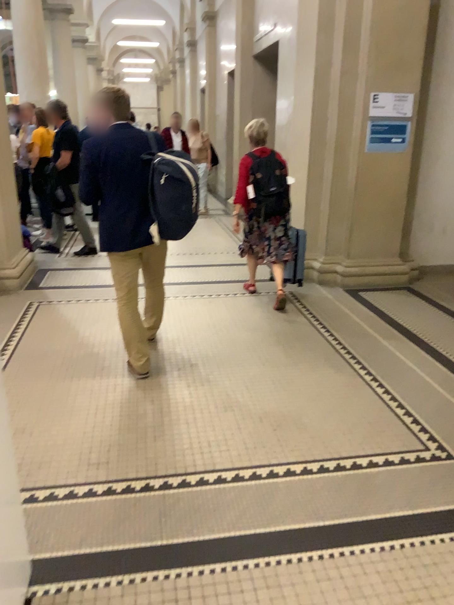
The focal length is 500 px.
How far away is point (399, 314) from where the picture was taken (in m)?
4.37

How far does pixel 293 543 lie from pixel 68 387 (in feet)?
5.56

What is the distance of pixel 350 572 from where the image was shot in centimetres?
179

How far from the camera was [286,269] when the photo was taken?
4480mm

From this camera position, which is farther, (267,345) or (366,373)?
(267,345)

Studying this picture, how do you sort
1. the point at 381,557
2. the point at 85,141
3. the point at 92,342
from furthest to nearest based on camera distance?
the point at 92,342
the point at 85,141
the point at 381,557

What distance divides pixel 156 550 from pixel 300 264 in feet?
10.8

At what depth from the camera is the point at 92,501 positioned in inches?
83.5

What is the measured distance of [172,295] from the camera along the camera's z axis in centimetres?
474

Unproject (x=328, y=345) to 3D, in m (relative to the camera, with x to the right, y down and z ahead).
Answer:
(0.74, 0.33, 3.71)

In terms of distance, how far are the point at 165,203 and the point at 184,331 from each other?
1310mm

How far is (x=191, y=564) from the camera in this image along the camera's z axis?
1810mm

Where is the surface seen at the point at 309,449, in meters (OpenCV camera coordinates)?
(0.40, 0.73, 2.47)

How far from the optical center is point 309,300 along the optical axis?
4707mm

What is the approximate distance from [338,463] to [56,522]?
1261mm

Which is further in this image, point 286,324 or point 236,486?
point 286,324

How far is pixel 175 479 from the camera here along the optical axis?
2.26m

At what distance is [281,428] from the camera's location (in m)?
2.65

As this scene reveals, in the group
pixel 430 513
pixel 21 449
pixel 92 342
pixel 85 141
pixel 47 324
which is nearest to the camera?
pixel 430 513

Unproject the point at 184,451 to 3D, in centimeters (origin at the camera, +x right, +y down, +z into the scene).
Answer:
(-21, 73, 245)

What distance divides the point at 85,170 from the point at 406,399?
227cm

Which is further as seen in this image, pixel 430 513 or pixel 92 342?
pixel 92 342

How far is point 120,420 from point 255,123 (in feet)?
8.94
